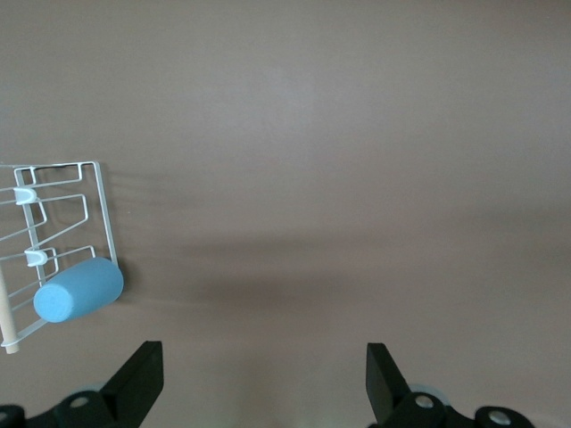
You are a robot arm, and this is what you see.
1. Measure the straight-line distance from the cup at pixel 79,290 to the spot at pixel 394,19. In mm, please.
622 millimeters
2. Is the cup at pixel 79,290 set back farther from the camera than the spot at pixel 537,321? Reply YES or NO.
NO
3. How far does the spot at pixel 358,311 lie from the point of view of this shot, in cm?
63 centimeters
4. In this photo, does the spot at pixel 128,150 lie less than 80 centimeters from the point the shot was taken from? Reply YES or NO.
YES
